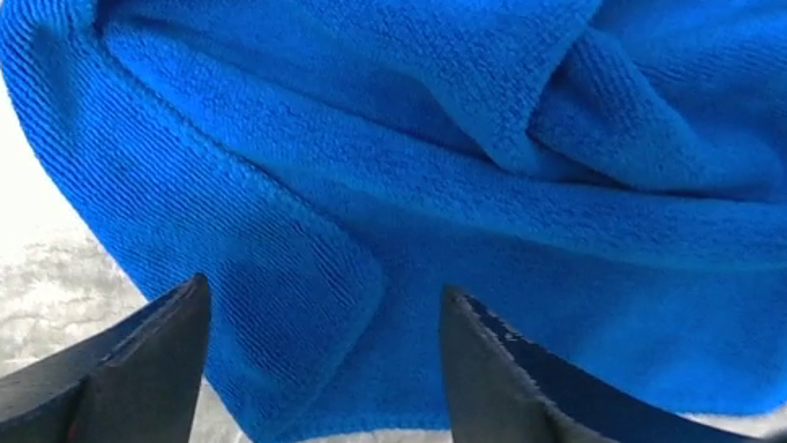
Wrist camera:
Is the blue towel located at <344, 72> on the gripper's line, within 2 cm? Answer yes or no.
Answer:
no
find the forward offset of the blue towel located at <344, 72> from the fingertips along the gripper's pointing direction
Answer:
38 mm
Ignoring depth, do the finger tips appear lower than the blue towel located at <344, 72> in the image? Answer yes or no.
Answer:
yes
